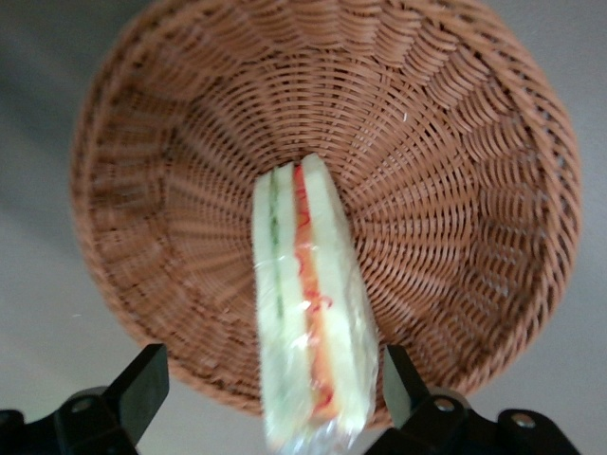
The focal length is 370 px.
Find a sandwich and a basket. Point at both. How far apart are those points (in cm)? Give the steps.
Sandwich: pixel (309, 302), depth ≈ 18.6 cm
Basket: pixel (446, 180), depth ≈ 22.6 cm
Difference in the image plane ≈ 10.8 cm
Depth difference = 22.6 - 18.6 = 4.0 cm
Distance = sqrt(difference in the image plane^2 + depth difference^2) = sqrt(10.8^2 + 4.0^2) = 11.5 cm
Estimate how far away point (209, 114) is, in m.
0.23
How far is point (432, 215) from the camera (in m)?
0.23
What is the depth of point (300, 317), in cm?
18.6
